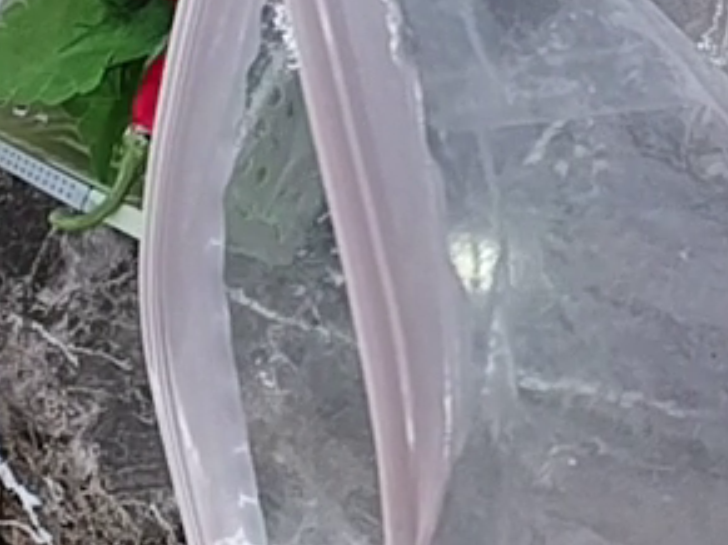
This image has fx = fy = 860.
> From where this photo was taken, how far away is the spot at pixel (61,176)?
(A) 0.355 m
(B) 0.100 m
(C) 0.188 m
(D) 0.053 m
(A)
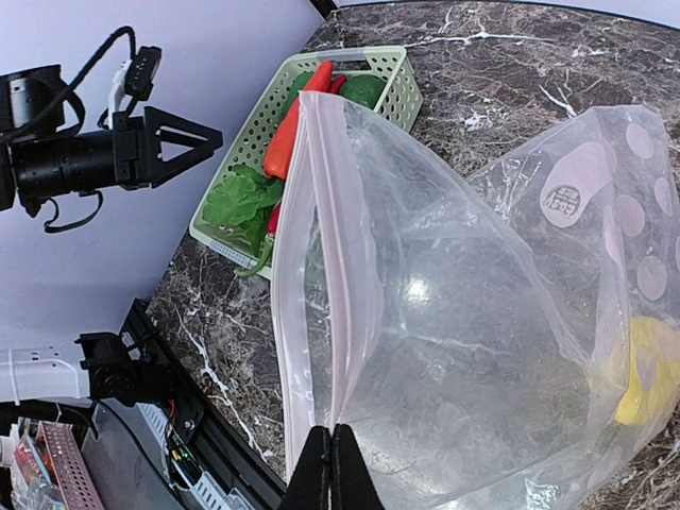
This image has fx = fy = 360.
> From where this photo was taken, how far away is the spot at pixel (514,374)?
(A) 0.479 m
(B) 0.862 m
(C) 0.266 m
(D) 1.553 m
(C)
